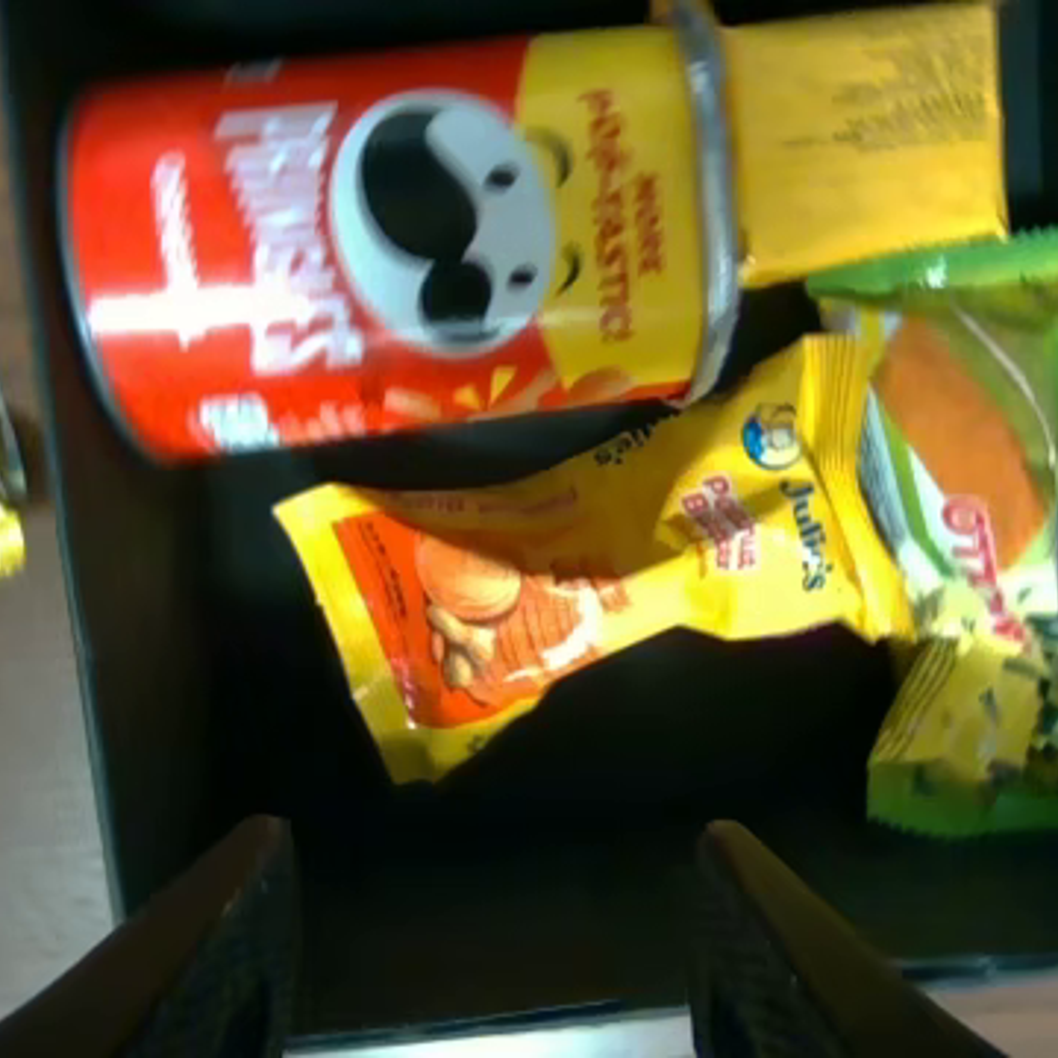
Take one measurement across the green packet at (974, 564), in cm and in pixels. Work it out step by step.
Actual span ≈ 11.7 cm
Edge pixels: (946, 247), (998, 829)
Span in pixels = √((998 − 946)² + (829 − 247)²) = 584 px
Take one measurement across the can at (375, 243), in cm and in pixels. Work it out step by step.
Actual span ≈ 9.4 cm
Edge pixels: (71, 276), (703, 209)
Span in pixels = √((703 − 71)² + (276 − 209)²) = 636 px
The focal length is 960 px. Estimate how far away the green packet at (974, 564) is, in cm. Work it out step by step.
Distance = focal length × actual span / span in pixels = 960 × 11.7 / 584 = 19.2 cm
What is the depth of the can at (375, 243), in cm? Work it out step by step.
Distance = focal length × actual span / span in pixels = 960 × 9.4 / 636 = 14.2 cm
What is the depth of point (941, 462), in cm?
18.4
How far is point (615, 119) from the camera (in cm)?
14.1
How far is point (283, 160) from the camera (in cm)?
14.1
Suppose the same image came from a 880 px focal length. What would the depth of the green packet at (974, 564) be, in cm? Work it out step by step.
Distance = focal length × actual span / span in pixels = 880 × 11.7 / 584 = 17.6 cm
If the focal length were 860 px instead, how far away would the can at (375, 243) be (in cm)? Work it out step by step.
Distance = focal length × actual span / span in pixels = 860 × 9.4 / 636 = 12.7 cm
